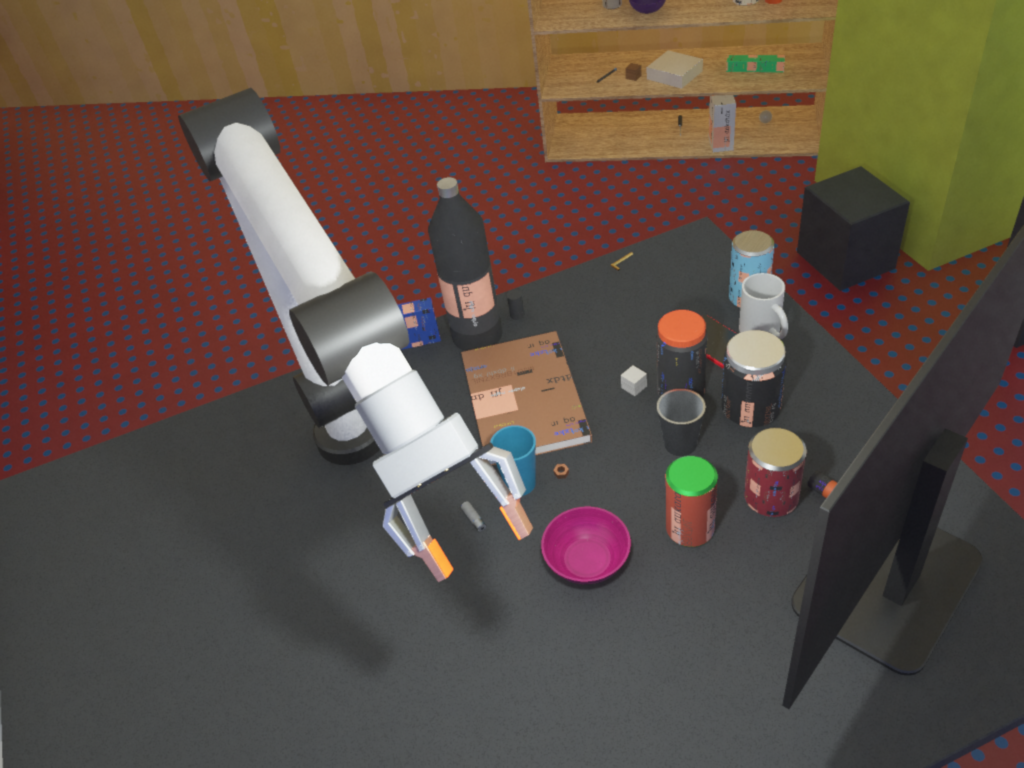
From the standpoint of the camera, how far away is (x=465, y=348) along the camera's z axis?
160.1 centimetres

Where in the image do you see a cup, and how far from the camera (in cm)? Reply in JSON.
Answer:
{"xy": [680, 411], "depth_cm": 139.5}

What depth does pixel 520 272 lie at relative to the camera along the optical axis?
2808 mm

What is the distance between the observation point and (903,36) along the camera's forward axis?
92.63 inches

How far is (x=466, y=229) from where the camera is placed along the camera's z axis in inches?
56.42

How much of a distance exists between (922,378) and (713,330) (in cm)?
74.5

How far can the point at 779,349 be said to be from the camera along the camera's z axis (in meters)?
1.345

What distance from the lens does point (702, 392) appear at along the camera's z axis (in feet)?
4.762

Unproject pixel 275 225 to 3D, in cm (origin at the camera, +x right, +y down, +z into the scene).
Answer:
(-25.8, -17.3, 102.5)

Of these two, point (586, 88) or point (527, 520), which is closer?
point (527, 520)

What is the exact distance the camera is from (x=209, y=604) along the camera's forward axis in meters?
1.312

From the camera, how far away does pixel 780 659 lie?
1155mm

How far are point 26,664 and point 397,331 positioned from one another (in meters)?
0.771

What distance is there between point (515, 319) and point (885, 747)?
886 mm

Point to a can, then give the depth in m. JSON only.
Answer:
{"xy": [749, 260], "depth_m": 1.514}

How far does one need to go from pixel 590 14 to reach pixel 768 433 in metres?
2.041

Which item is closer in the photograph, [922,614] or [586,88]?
[922,614]

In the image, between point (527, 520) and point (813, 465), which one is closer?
point (527, 520)

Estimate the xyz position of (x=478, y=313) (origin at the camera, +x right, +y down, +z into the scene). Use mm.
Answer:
(-55, -116, 1542)
